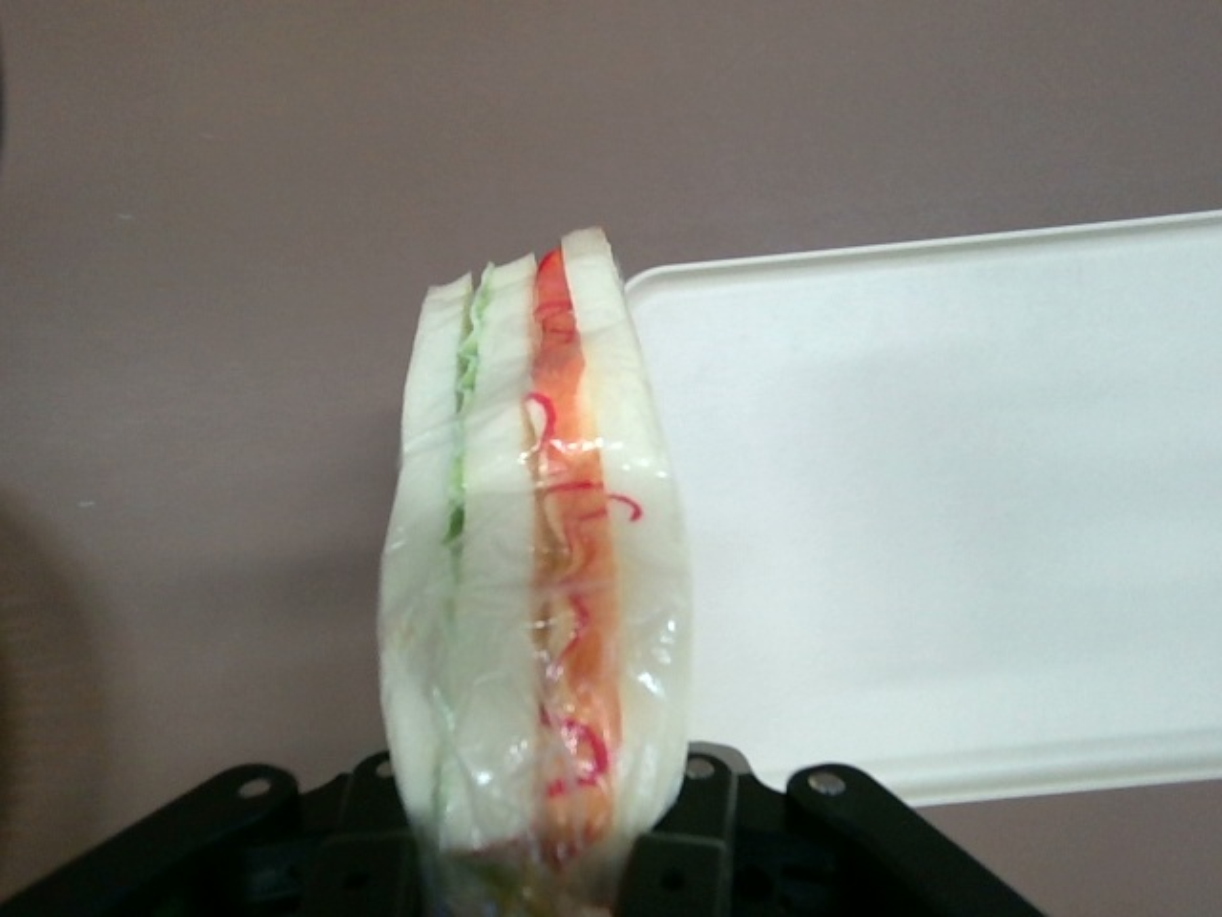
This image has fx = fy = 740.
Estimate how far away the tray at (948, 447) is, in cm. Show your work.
Actual size ≈ 26.9 cm
Edge pixels: (924, 243), (979, 798)
Size in the image = √((979 - 924)² + (798 - 243)²) = 558 px
Depth = focal length × actual size / size in the image = 740 × 26.9 / 558 = 35.7 cm
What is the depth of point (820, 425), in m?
0.351
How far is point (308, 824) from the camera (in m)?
0.109
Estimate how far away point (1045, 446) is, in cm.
35.0
